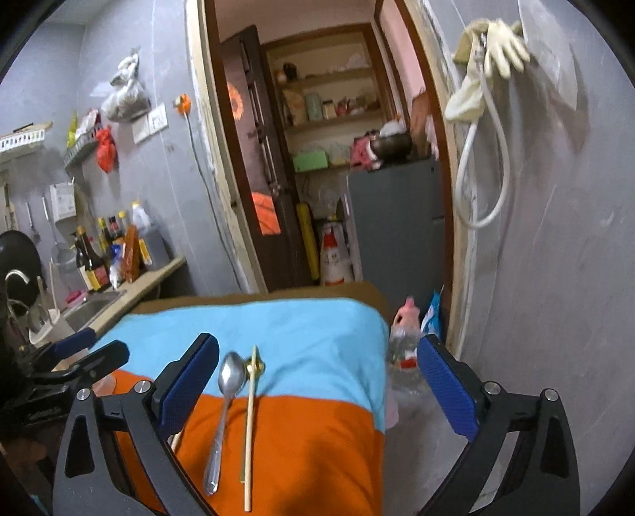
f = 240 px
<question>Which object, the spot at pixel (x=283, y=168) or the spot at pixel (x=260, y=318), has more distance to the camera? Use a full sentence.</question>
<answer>Of the spot at pixel (x=283, y=168) and the spot at pixel (x=260, y=318), the one with the larger depth is the spot at pixel (x=283, y=168).</answer>
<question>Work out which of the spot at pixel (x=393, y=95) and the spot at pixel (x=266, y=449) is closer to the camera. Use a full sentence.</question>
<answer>In this photo, of the spot at pixel (x=393, y=95) and the spot at pixel (x=266, y=449), the one closer to the camera is the spot at pixel (x=266, y=449).</answer>
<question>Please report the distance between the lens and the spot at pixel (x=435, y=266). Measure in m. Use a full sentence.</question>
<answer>Along the camera's viewing axis, the spot at pixel (x=435, y=266) is 1.099 metres out.</answer>
